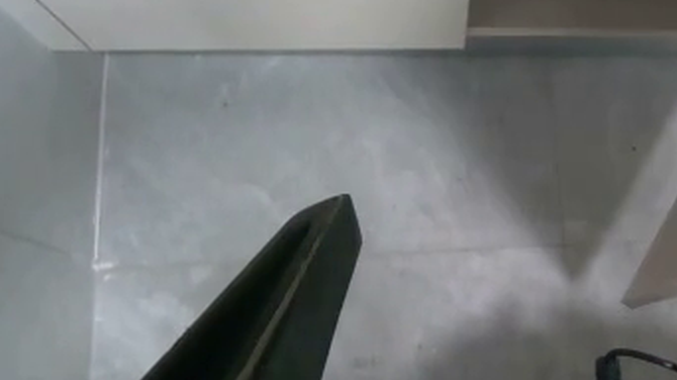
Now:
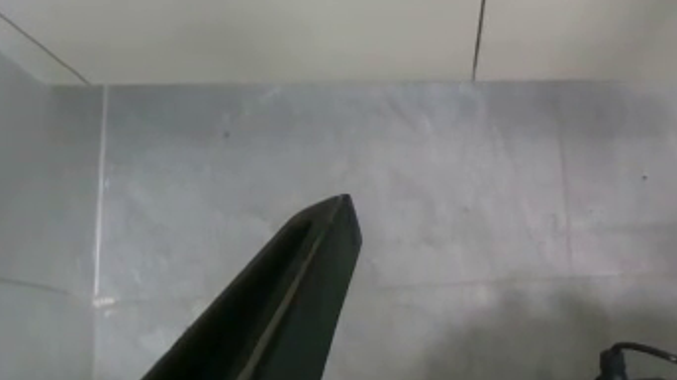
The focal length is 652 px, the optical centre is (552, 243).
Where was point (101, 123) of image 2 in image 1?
[102, 92]
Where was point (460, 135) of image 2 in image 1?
[454, 107]
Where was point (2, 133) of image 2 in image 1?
[6, 91]
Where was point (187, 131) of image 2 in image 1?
[186, 102]
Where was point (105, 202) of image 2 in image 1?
[106, 170]
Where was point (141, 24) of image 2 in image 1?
out of view
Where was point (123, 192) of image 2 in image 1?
[123, 161]
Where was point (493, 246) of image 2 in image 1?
[487, 215]
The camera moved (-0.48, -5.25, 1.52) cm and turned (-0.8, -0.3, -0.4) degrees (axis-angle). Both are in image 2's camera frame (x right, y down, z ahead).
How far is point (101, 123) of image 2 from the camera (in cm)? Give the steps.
In image 1: (102, 92)
Lens distortion: small
Corrected for the turn = (102, 92) rotated by (0.8, 0.3, 0.4) degrees = (107, 80)
Shift in y = 80 − 123 = -43 px
Pixels from centre = 80 − 243 = -163 px
Depth = (focal length × move down − pixels from centre × move ahead) / shift = (652 × (-5.25) − (-163) × 1.52) / (-43) = (-3423 − (-247.76)) / (-43) = -3175.24 / (-43) = 73.8 cm
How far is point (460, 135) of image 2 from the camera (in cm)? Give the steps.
In image 1: (454, 107)
Lens distortion: small
Corrected for the turn = (454, 107) rotated by (0.8, 0.3, 0.4) degrees = (458, 97)
Shift in y = 97 − 135 = -38 px
Pixels from centre = 97 − 243 = -146 px
Depth = (focal length × move down − pixels from centre × move ahead) / shift = (652 × (-5.25) − (-146) × 1.52) / (-38) = (-3423 − (-221.92)) / (-38) = -3201.08 / (-38) = 84.2 cm
